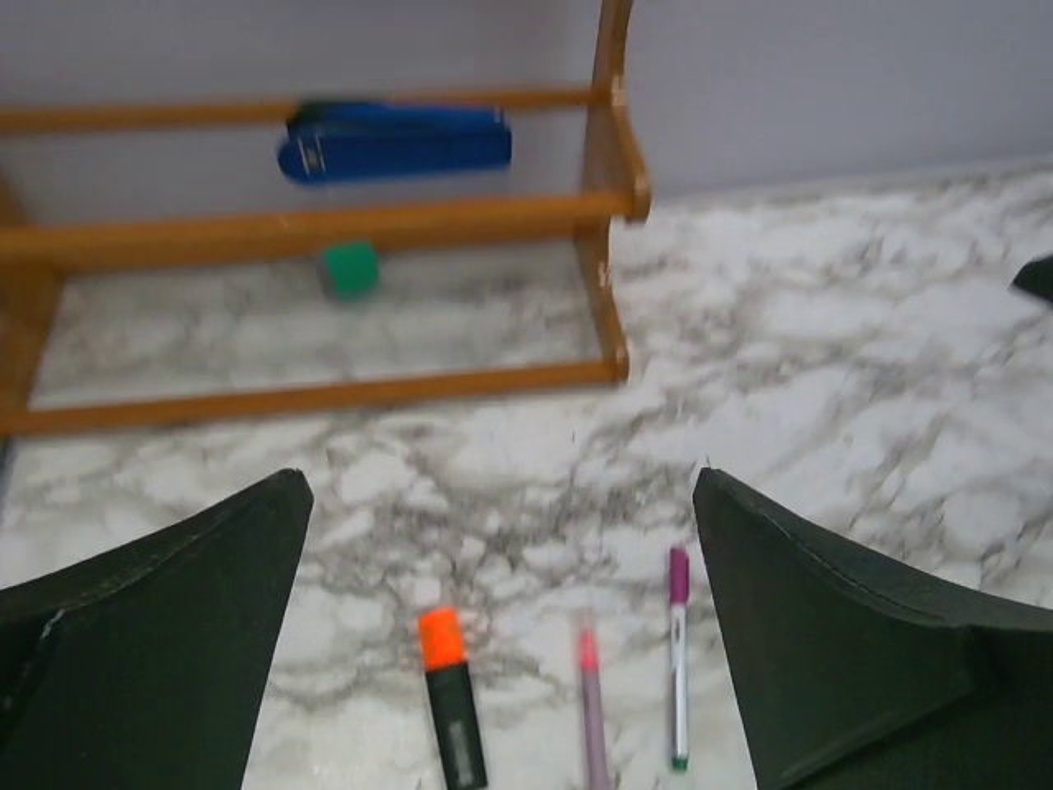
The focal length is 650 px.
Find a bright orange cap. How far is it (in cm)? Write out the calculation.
Location: (436, 636)
Edges: (433, 610), (447, 667)
Apparent size = sqrt((447 - 433)^2 + (667 - 610)^2) = 59 px
Real size ≈ 3.7 cm
Distance from the camera = focal length * real size / apparent size = 650 * 3.7 / 59 = 40.8 cm
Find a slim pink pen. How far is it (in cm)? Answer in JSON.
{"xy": [593, 731], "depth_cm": 39.3}
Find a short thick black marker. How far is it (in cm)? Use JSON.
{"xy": [463, 731], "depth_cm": 38.5}
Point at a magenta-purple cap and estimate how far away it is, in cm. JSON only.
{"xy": [678, 570], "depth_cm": 44.9}
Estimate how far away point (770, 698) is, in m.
0.105
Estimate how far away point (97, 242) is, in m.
0.398
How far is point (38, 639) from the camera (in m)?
0.068
